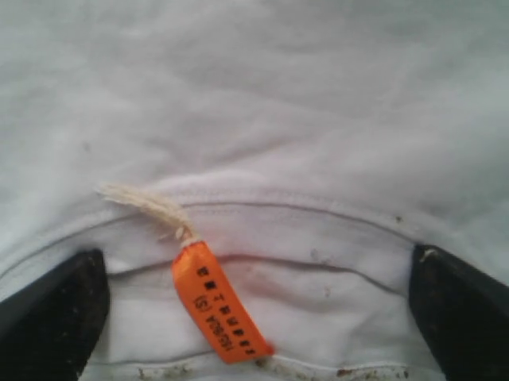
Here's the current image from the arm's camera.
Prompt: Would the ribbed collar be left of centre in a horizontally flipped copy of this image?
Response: yes

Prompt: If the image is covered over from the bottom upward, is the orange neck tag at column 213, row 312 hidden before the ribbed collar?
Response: yes

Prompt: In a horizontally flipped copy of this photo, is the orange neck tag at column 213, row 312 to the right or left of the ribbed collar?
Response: right

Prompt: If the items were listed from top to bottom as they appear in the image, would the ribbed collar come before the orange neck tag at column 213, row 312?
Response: yes

